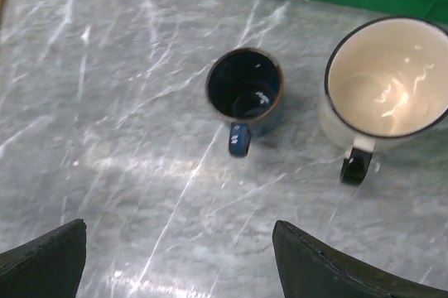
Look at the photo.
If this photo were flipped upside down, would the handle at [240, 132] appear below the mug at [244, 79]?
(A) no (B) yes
(A)
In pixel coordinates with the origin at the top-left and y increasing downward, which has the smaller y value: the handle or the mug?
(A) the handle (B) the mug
(B)
